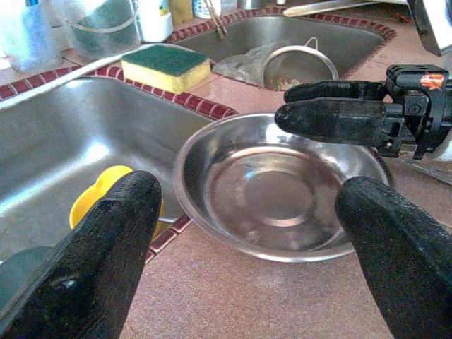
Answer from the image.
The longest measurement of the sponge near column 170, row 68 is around 10.6 centimeters.
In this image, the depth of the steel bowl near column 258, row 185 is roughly 22.2 centimeters.
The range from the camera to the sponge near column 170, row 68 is 34.4 centimeters.
